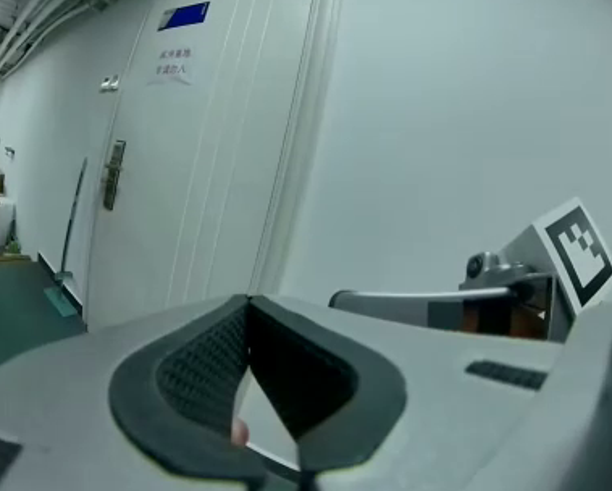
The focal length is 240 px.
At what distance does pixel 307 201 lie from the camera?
0.733 metres

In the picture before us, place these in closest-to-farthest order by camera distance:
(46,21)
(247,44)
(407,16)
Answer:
1. (407,16)
2. (247,44)
3. (46,21)

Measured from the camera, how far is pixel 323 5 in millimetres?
605

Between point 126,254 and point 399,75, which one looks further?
point 126,254

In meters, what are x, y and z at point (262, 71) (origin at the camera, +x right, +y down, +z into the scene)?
(-0.130, -0.595, 0.691)

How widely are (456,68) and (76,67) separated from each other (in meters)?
2.351

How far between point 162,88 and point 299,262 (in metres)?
0.929

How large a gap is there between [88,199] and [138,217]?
0.530 meters

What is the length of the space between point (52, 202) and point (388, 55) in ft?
7.168

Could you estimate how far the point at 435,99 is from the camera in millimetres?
607

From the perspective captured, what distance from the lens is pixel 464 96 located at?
58.6cm

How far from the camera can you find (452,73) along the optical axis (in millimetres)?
579

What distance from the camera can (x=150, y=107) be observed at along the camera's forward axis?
0.804m

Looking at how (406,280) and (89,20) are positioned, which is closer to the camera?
(406,280)

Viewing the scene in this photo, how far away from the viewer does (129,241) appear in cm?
91.8

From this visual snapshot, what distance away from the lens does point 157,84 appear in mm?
780

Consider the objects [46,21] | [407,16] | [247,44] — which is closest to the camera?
[407,16]

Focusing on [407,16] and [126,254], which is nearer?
[407,16]

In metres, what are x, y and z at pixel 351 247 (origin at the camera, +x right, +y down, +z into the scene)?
(0.130, 0.009, 0.726)

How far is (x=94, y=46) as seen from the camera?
0.914 metres

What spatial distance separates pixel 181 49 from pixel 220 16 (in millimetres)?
227

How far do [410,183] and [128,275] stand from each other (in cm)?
117.2

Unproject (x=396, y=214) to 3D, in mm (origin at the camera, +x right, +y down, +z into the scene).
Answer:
(255, -81, 686)
